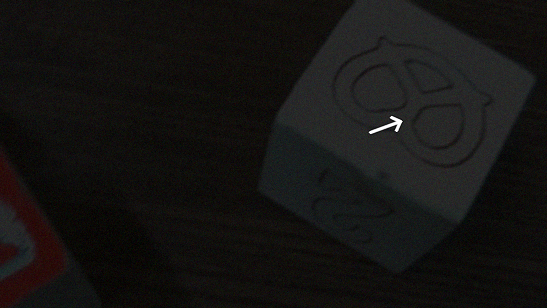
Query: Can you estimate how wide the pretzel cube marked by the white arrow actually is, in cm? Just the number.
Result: 3.1
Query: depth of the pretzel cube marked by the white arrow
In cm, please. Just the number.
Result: 9.3
